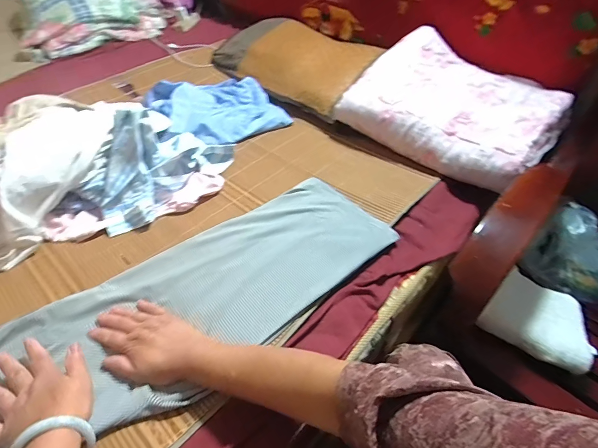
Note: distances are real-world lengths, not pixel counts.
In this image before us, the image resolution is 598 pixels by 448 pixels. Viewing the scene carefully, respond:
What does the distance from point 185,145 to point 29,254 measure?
349mm

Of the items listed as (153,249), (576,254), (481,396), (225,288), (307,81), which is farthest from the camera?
(307,81)

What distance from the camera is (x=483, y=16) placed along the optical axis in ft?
2.85

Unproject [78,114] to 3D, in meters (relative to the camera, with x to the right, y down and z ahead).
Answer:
(-0.435, -0.216, 0.678)

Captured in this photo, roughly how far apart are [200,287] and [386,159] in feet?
1.74

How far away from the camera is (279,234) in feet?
2.17

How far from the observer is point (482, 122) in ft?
2.50

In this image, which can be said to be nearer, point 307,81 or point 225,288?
point 225,288

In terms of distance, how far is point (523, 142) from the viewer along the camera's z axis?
26.91 inches

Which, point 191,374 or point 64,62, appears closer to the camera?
point 191,374

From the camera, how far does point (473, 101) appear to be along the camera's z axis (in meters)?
0.81

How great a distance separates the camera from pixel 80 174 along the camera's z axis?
0.64 metres

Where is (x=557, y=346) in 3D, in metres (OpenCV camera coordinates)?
(0.450, 0.213, 0.598)

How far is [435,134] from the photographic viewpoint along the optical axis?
2.418 ft

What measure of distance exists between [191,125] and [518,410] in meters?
0.87

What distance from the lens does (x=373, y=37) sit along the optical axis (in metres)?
1.21

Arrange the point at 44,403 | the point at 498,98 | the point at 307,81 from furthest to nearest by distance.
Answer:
the point at 307,81 > the point at 498,98 > the point at 44,403

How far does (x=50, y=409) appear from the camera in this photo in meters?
0.38

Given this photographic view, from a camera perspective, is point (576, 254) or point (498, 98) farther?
point (498, 98)

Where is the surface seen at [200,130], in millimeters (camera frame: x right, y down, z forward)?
(-249, -238, 873)

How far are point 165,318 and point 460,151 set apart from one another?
64.7 centimetres

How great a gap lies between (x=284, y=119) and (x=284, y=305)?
1.899 feet

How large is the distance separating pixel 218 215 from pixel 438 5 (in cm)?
93.4
